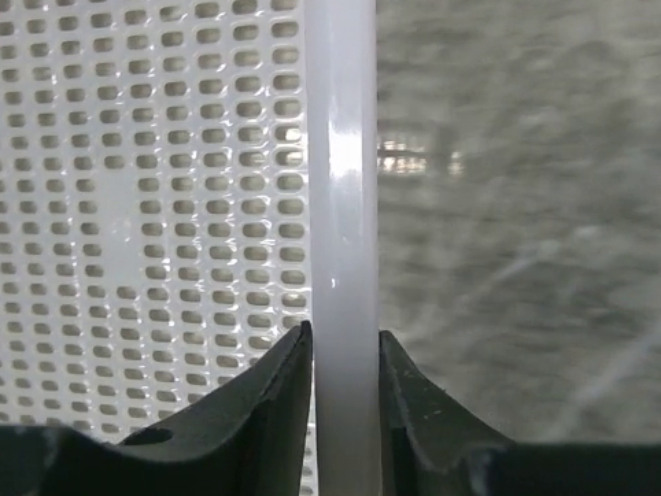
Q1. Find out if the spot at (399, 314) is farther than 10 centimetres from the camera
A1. Yes

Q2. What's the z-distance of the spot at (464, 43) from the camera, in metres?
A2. 0.195 metres

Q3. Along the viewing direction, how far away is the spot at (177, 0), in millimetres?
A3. 215 millimetres

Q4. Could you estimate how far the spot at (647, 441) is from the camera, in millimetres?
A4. 193 millimetres

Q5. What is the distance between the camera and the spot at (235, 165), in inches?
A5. 8.6 inches

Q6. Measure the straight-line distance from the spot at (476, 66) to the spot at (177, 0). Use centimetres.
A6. 11.7 centimetres

